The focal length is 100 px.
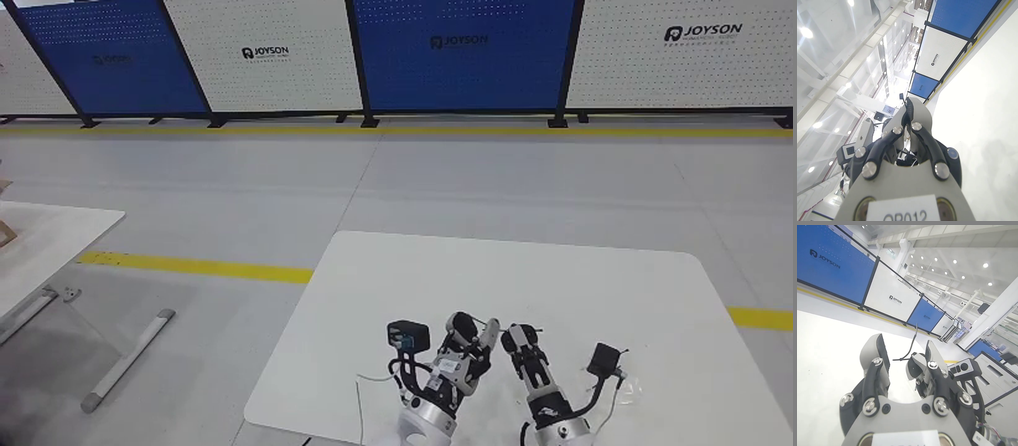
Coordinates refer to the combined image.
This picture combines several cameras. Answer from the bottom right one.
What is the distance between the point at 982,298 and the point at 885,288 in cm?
512.9

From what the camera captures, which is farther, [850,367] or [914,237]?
[914,237]

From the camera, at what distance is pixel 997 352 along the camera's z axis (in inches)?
138.92

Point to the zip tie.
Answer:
[914,339]

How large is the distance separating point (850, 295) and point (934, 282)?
6158 millimetres

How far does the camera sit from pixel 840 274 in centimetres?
178.9

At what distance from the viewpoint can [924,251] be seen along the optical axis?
6.07 m

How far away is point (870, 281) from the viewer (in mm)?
2009

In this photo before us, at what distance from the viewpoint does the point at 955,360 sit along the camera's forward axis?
2.66 meters

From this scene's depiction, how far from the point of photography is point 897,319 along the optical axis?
2763 millimetres

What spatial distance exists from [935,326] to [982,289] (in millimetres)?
3911

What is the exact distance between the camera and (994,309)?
10.820ft

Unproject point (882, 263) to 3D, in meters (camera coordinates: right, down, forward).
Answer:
(-0.493, -1.376, 1.910)

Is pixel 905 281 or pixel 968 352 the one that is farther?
pixel 968 352

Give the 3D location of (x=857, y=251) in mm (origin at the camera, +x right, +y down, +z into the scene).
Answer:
(-870, -1460, 1717)

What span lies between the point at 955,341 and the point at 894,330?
3.19 metres

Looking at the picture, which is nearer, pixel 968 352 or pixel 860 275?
pixel 860 275

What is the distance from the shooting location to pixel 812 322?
36.5 centimetres
